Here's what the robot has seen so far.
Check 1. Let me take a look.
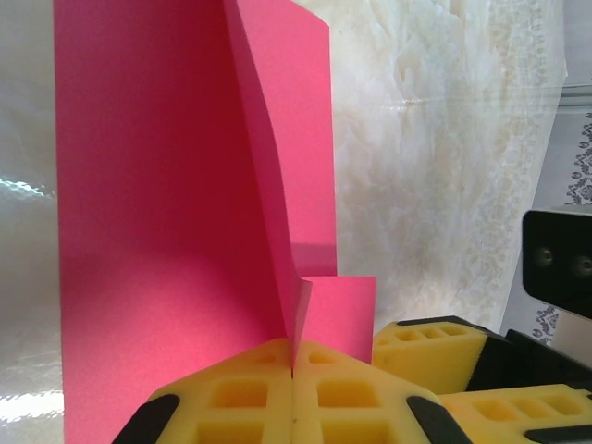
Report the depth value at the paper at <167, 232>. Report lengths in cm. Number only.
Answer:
10.7
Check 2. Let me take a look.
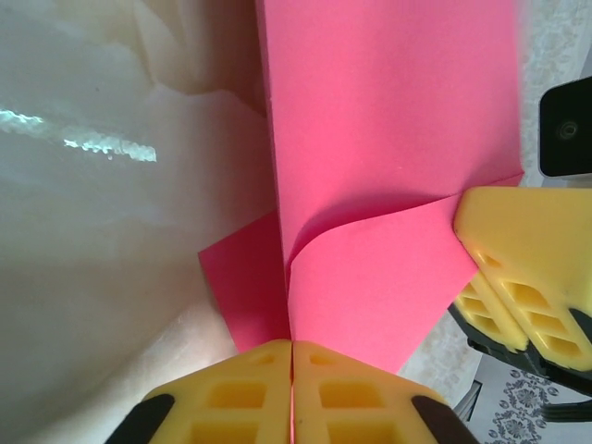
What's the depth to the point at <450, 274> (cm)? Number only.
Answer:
11.1
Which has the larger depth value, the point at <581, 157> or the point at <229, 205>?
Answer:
point at <581, 157>
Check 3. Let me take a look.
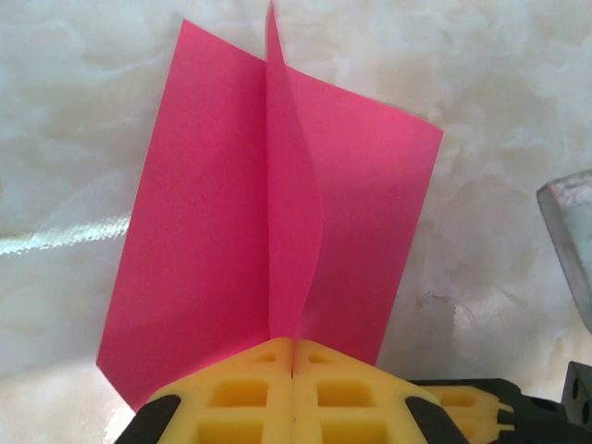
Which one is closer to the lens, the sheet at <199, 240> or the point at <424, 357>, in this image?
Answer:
sheet at <199, 240>
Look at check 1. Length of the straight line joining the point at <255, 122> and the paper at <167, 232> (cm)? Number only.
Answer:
4.9
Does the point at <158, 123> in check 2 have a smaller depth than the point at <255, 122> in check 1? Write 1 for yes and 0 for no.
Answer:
1
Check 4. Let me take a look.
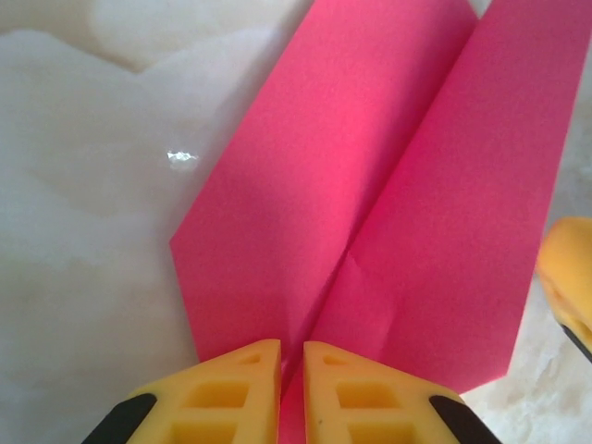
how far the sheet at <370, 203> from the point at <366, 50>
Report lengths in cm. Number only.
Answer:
4.0
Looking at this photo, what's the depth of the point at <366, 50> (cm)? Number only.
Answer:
8.9
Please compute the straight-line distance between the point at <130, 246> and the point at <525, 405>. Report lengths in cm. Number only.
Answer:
19.5
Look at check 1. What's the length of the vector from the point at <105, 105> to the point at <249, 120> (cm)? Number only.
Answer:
4.7
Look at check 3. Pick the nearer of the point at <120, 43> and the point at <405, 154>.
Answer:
point at <120, 43>
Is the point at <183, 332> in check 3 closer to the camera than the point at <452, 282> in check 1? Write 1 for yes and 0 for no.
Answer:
1
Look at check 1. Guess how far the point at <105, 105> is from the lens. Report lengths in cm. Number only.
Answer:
9.0
